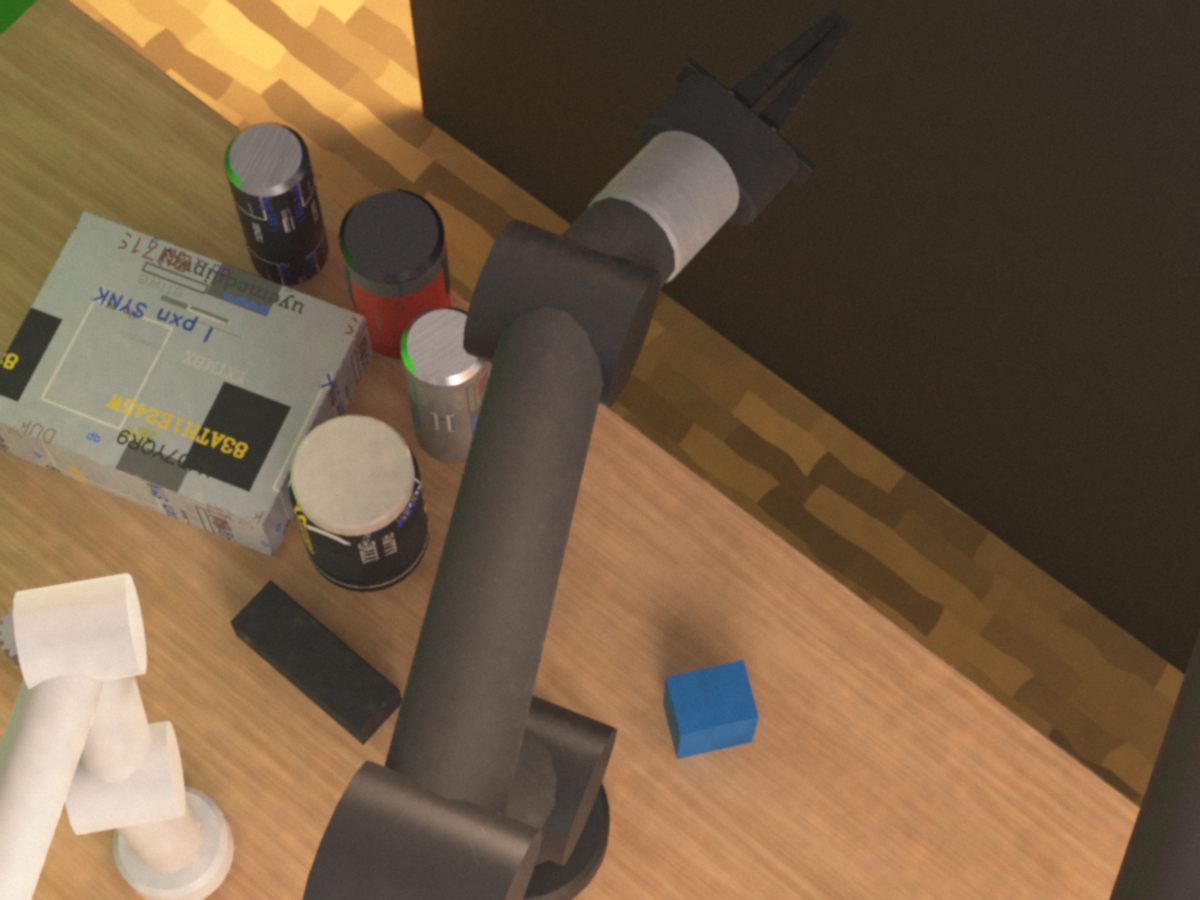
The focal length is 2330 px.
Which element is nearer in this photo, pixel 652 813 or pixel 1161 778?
pixel 1161 778

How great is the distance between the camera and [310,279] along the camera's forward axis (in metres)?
1.56

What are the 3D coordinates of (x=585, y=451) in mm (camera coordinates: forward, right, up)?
(1257, -8, -1)

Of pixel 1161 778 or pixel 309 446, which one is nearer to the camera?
pixel 1161 778

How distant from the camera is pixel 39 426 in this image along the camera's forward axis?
1464 millimetres

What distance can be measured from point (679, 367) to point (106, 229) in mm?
859

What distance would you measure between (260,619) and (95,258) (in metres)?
0.26

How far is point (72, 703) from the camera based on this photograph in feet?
3.85

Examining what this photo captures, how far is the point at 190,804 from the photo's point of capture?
4.590 ft

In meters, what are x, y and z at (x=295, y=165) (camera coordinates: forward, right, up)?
(1.451, -0.189, 0.177)

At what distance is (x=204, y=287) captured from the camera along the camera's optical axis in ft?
4.93

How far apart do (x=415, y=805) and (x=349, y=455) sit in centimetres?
36.4

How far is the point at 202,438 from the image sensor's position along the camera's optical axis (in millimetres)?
1462

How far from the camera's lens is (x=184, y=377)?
1.48 metres

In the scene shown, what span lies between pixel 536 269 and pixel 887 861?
1.416 feet

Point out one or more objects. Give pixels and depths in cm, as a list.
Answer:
- can (394, 263): 143.9 cm
- block (710, 709): 140.0 cm

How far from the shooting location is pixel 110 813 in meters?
1.23

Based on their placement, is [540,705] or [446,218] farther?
[446,218]
